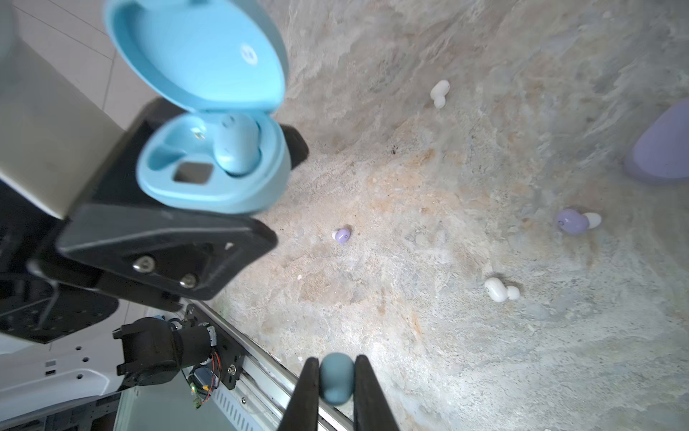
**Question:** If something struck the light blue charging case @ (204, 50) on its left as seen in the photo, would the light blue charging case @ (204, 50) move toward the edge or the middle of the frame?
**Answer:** The middle.

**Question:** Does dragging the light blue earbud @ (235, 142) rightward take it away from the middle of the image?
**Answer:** No.

